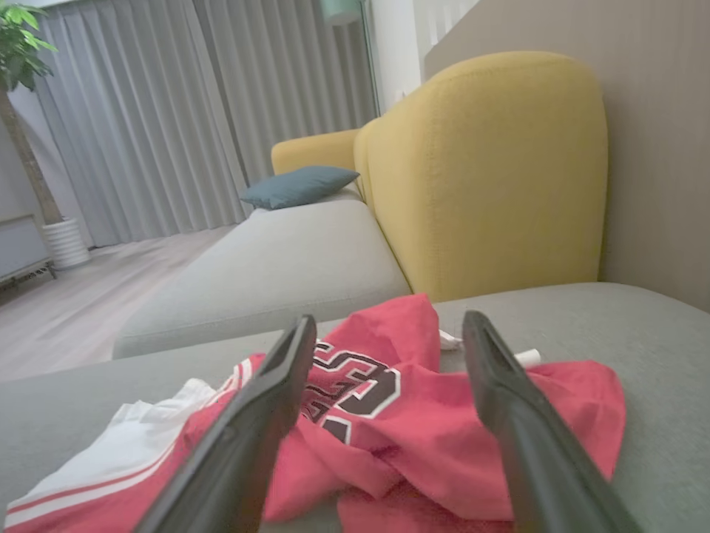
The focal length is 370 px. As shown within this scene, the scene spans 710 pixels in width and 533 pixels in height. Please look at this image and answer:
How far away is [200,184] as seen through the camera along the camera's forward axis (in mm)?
3724

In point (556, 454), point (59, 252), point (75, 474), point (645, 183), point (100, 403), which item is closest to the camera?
point (556, 454)

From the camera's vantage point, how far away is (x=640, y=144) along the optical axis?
1.637ft

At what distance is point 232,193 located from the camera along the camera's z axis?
375.1cm

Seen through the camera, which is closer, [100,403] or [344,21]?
[100,403]

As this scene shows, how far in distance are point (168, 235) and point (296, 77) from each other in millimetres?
1985

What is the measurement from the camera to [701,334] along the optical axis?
31.2cm

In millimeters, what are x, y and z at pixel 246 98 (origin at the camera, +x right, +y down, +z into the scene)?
(-992, -1545, 3558)

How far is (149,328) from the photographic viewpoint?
65.6 cm

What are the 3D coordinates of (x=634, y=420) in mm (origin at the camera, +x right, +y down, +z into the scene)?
(192, 105, 225)

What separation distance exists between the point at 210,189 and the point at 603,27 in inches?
144.82

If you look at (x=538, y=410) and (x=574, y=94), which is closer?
(x=538, y=410)

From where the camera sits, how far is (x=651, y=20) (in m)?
0.45

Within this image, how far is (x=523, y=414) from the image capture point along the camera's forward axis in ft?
0.23

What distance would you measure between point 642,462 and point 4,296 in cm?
351.0

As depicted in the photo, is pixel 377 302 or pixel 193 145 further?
pixel 193 145

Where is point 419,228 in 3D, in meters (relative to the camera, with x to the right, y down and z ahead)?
(0.106, -0.062, 0.595)

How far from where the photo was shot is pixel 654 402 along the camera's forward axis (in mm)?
237

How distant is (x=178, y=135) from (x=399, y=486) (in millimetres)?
4021

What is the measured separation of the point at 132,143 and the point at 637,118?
407.4 cm

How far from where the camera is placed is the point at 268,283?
70.4 cm

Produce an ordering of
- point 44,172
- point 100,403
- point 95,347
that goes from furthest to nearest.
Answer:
point 44,172, point 95,347, point 100,403

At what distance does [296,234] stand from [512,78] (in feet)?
2.25
